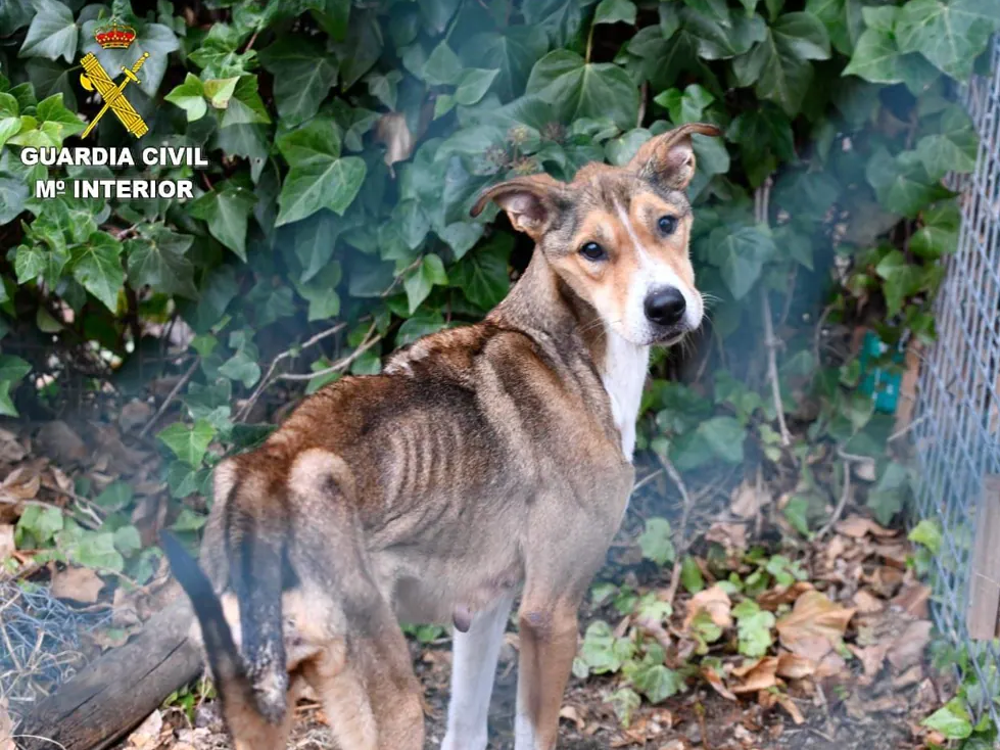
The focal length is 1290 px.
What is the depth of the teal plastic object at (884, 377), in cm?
531.6
